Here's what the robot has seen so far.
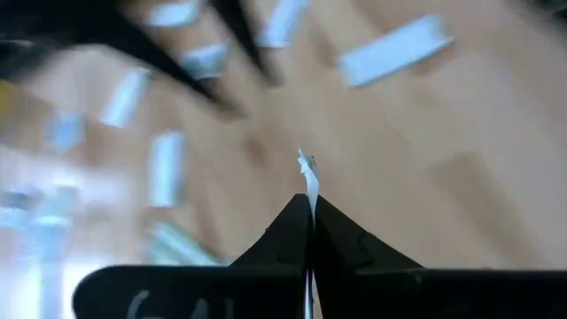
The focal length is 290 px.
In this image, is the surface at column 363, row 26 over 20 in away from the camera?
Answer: No.
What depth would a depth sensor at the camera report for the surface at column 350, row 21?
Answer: 11.4 in.
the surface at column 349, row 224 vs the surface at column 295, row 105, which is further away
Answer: The surface at column 295, row 105.
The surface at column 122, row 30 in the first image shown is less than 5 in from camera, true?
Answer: Yes.
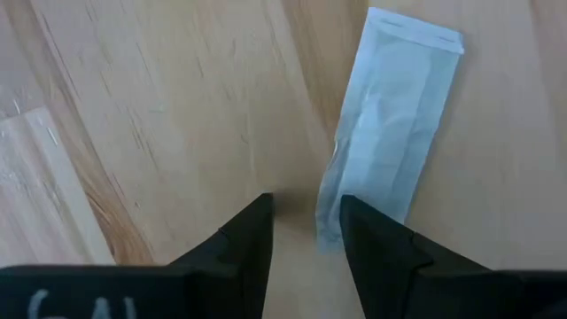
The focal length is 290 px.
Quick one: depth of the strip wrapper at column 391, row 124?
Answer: 4.0 in.
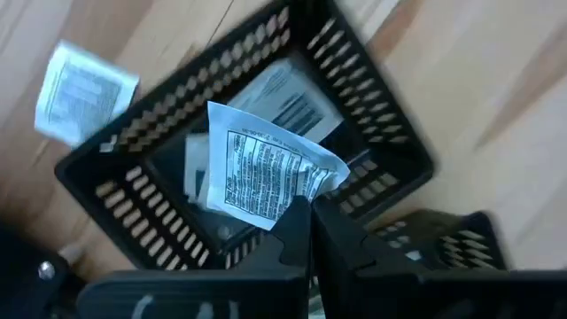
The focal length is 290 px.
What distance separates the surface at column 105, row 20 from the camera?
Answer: 6.7 in.
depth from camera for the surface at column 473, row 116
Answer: 7.6 in.
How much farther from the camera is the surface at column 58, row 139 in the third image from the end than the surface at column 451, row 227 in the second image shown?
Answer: 11.8 in.
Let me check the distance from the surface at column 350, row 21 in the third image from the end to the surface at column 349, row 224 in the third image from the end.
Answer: 10.6 in.
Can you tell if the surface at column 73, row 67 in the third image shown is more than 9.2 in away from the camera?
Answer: No.
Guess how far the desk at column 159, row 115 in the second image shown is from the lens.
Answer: 4.0 in.
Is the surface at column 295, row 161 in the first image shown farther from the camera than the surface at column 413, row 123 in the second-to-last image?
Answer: Yes.
